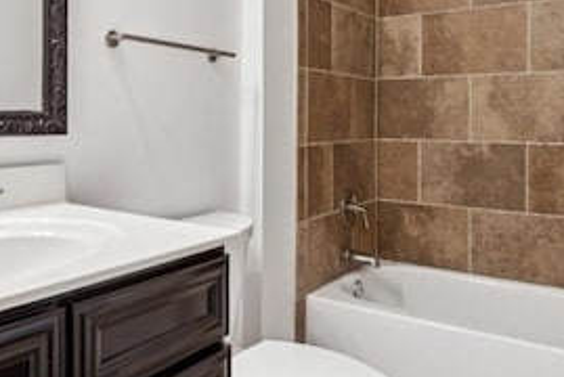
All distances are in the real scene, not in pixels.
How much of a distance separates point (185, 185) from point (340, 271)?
3.23 feet

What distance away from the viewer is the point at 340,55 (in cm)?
238

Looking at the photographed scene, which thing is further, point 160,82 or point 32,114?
point 160,82

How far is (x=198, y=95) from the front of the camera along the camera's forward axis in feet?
5.81

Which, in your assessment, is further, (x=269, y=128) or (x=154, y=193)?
(x=269, y=128)

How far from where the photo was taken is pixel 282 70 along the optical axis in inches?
80.1

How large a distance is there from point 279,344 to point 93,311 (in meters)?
0.98

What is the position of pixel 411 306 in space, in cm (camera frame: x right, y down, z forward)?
(55, 51, 265)

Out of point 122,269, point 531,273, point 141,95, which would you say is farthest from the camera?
point 531,273

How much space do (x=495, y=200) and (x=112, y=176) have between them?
172 centimetres

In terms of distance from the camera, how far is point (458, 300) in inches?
102

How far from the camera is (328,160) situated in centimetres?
232

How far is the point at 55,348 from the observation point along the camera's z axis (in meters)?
0.76

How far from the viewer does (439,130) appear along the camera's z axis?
2.62 meters

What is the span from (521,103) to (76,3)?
1.88m

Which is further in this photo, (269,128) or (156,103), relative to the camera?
(269,128)

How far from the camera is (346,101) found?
2.45 meters

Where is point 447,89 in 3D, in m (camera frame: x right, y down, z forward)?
(0.72, -0.46, 2.58)

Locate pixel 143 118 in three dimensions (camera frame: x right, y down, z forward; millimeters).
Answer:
(-407, -208, 1578)

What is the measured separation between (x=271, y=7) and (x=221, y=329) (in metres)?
1.26

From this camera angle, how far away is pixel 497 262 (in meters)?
2.56

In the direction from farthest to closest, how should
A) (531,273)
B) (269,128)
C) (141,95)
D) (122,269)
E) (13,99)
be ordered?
(531,273)
(269,128)
(141,95)
(13,99)
(122,269)

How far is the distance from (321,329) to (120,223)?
129cm
